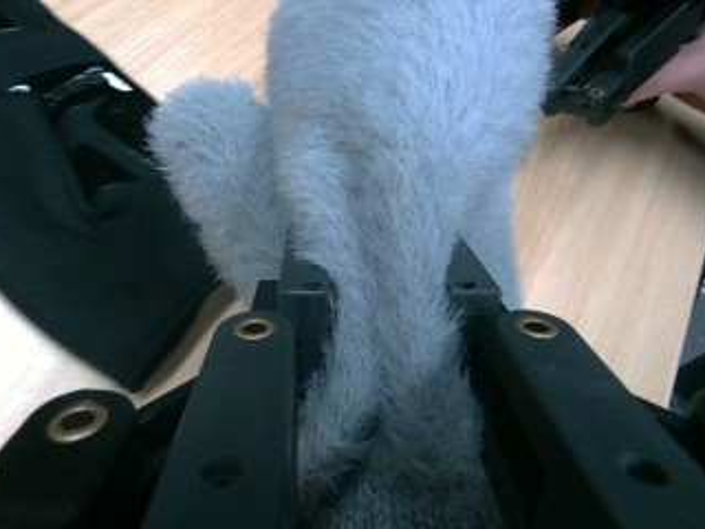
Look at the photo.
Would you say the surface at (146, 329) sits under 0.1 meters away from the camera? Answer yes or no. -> no
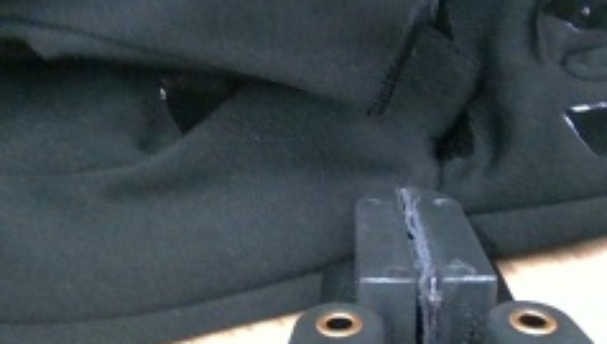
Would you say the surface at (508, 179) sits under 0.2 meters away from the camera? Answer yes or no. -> yes
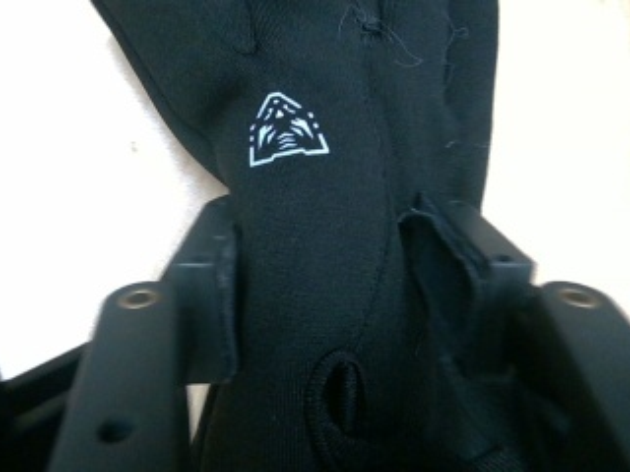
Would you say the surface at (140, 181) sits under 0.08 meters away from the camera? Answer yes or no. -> no
